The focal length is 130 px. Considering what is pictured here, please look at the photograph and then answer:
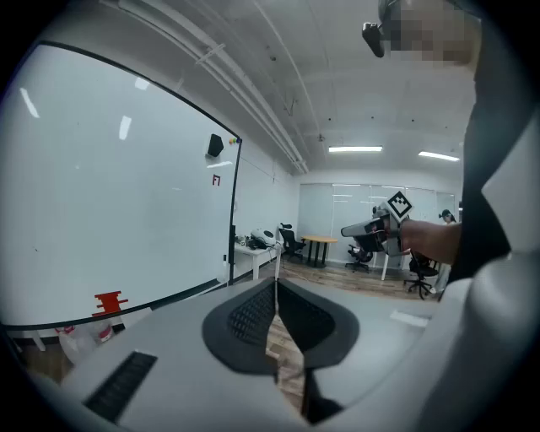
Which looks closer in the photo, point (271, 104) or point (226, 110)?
point (226, 110)

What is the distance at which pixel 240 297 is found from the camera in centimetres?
7.3

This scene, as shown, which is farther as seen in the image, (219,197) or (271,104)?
(271,104)

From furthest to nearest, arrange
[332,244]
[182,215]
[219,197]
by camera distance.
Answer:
[332,244]
[219,197]
[182,215]

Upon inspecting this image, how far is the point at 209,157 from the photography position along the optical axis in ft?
1.93

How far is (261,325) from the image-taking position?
7.7 cm

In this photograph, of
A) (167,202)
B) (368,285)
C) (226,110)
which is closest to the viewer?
(167,202)

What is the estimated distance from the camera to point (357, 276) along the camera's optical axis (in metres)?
2.43

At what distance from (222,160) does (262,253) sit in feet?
4.32

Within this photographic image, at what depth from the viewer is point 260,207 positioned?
2.67 metres

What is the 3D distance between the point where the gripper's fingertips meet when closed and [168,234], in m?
0.54

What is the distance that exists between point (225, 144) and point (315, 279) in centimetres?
266.9

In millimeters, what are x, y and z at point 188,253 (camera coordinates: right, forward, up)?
(-386, 523, -179)

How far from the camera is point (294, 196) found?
13.166 ft

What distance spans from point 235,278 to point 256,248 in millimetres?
892

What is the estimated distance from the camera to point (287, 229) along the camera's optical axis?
338.5 cm

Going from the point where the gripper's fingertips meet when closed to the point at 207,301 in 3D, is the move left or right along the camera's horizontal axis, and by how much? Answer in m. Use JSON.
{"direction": "left", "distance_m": 0.049}

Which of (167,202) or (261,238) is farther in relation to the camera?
(261,238)

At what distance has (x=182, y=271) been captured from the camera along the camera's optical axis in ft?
1.60

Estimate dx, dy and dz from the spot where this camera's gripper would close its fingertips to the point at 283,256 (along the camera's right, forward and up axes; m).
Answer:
(0.371, 3.545, -1.183)

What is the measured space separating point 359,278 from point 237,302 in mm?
3295

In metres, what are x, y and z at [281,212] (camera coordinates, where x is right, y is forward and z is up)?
(0.293, 3.608, 0.089)

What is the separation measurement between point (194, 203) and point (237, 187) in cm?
158.8

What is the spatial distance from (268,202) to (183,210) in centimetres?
251.0

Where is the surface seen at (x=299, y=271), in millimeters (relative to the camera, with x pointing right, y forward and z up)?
(636, 2724, -1276)

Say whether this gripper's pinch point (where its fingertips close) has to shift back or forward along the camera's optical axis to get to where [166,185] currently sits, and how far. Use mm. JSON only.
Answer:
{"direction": "forward", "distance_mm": 307}

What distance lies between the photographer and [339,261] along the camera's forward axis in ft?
10.91
